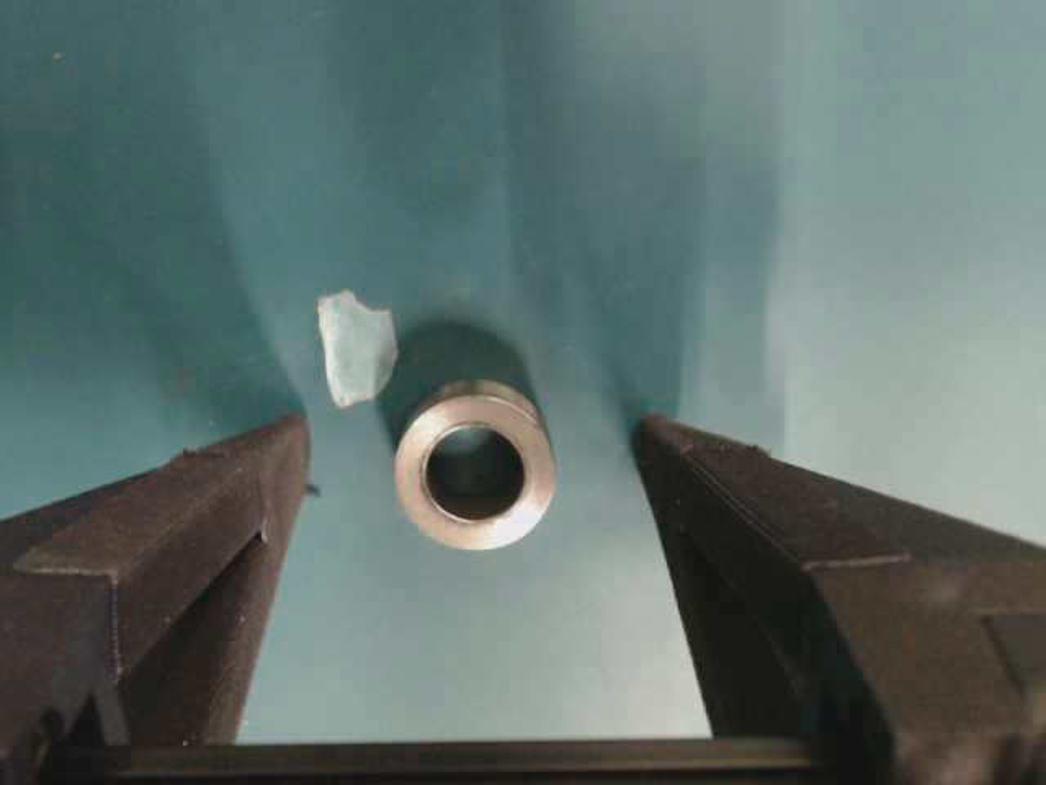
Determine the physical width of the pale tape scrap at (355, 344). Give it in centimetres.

1.2 cm

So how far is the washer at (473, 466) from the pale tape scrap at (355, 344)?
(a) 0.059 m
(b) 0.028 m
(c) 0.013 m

(b) 0.028 m

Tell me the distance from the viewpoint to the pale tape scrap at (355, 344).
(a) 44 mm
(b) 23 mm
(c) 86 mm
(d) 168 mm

(d) 168 mm

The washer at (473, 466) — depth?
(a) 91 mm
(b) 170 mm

(b) 170 mm

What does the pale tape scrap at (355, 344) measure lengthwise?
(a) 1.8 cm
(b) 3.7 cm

(a) 1.8 cm

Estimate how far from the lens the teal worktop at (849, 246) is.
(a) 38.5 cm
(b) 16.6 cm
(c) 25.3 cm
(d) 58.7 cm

(b) 16.6 cm

